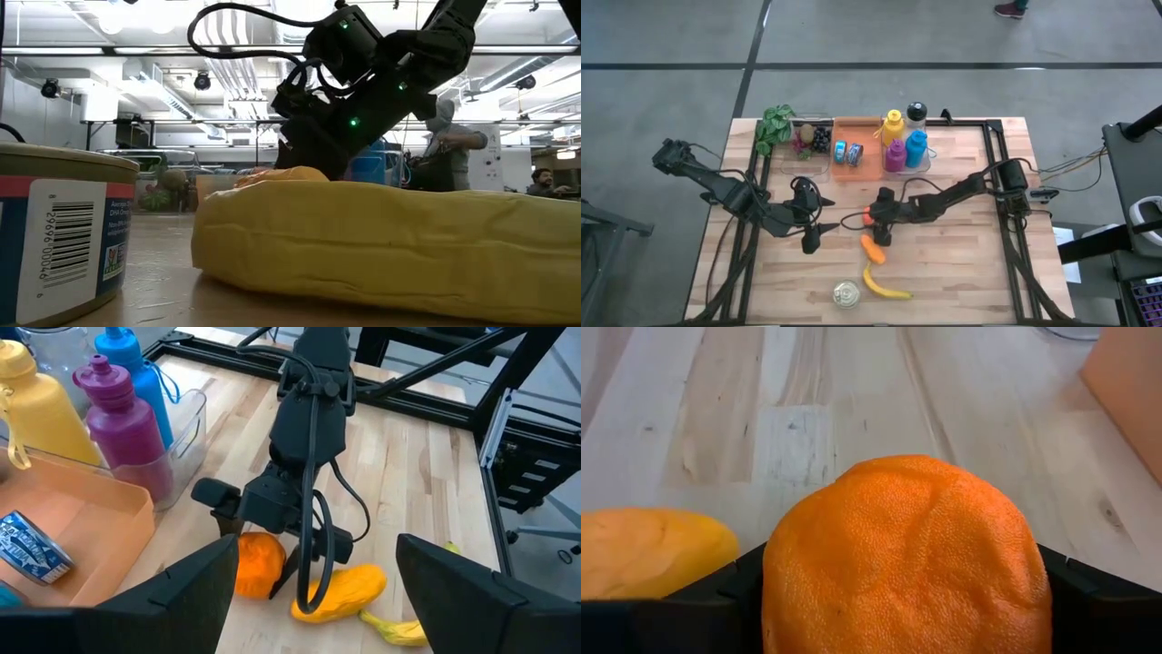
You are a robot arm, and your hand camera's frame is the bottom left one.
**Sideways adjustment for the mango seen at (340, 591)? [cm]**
4.3 to the right

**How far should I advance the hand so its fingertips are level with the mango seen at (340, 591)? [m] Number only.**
0.175

